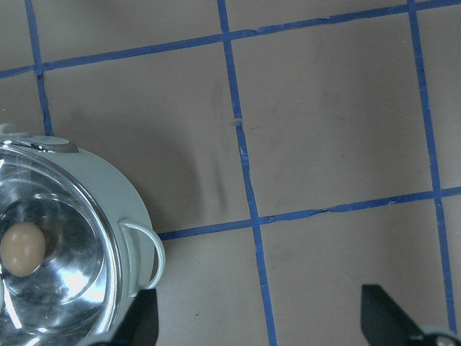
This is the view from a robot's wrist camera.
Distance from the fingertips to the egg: 30.5 centimetres.
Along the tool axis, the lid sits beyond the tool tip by 22.0 centimetres.
